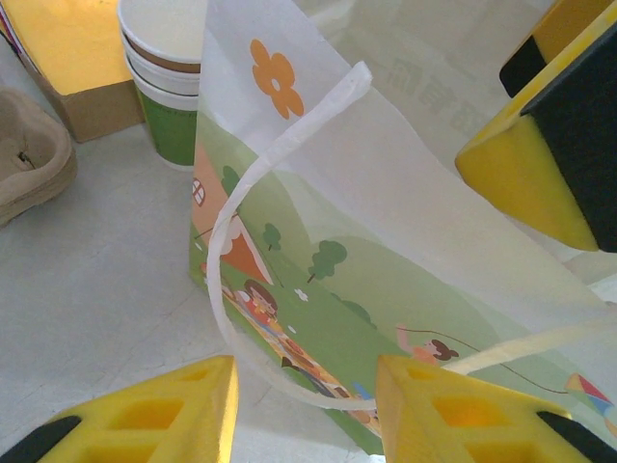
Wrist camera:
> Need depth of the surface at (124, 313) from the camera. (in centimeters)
Roughly 29.7 cm.
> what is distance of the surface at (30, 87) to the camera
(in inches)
It's about 14.2 in away.
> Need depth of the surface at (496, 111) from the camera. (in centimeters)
Close to 20.0 cm.
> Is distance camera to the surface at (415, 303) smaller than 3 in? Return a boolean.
false
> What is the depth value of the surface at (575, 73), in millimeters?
Close to 64 mm.
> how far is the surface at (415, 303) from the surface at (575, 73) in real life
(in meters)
Best guess: 0.087 m.
